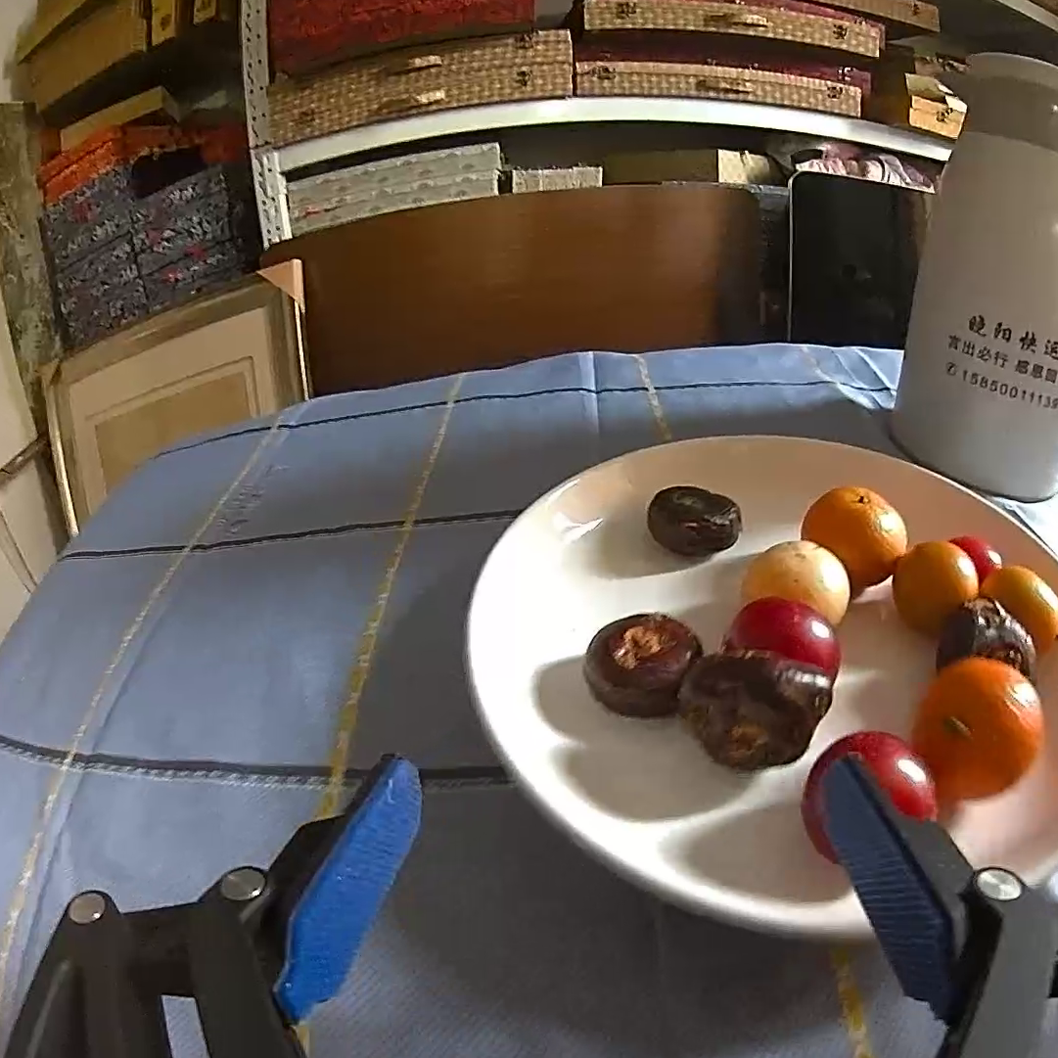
Is the dark brown round fruit at (756, 711)'s center x pixel coordinate greater than the jug's?
No
After a 180-degree roll of the camera about its lens axis, is the dark brown round fruit at (756, 711) pictured to the right or left of the jug?
Right
Which side border of the image, left or right, has more space between it and the white plate at (713, 839)?
Left
Using a heat-style depth colormap where near is light and far is dark, would the jug or the dark brown round fruit at (756, 711) be the darker patch? Answer the jug or the dark brown round fruit at (756, 711).
The jug
Which of the jug or the dark brown round fruit at (756, 711) sits with a smaller gap to the image's lower border?
The dark brown round fruit
